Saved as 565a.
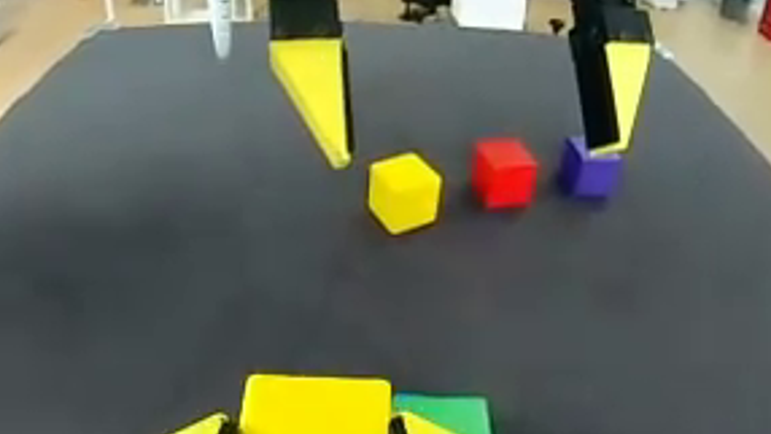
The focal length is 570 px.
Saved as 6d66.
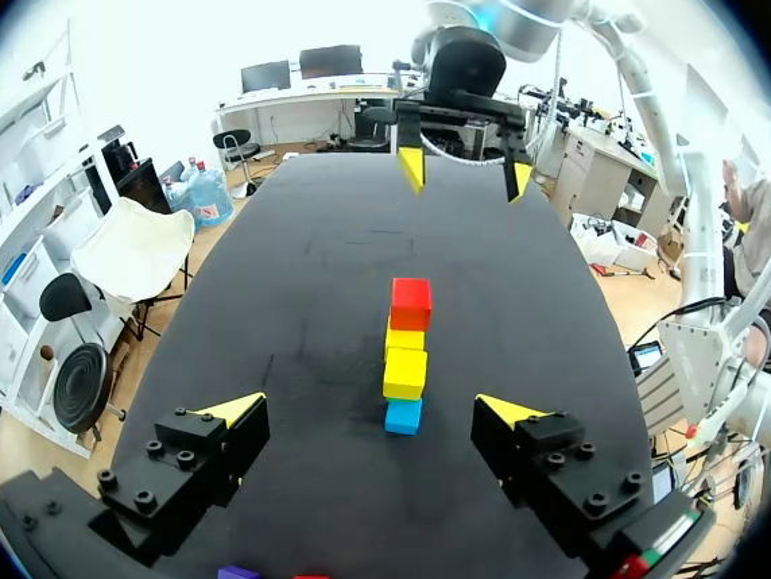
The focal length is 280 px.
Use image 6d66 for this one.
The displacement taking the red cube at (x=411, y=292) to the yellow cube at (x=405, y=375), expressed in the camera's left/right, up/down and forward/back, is 0.3 inches left, 2.5 inches down and 0.6 inches back.
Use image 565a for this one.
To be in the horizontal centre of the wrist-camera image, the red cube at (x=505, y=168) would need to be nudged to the left.
